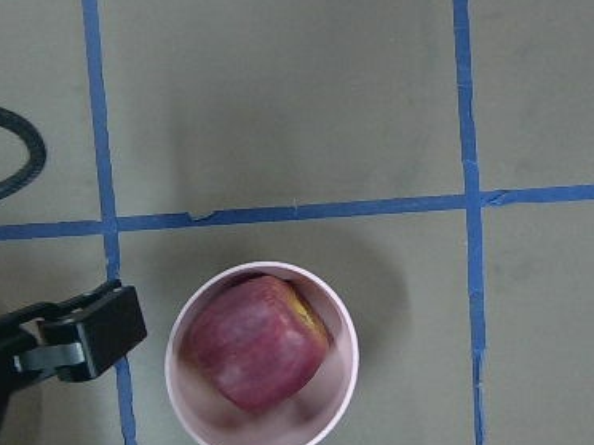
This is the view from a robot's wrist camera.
Input: Does point (483,136) fall at a range of less than 20 cm from the camera?
Output: No.
Input: How far do you reckon point (200,93) is from point (376,263), in centimeters?
Output: 16.0 cm.
Input: how far is it point (460,345) to point (150,118)
Measure in centimeters.
Output: 25.4 cm.
Input: quick q: point (200,93) under 30 cm from the cam?
Output: No.
Input: What distance separates point (353,444) from the camera, in centimeters?
Output: 50.4 cm.
Input: What's the camera depth reading for point (10,168), in centimeters?
Output: 50.4 cm.
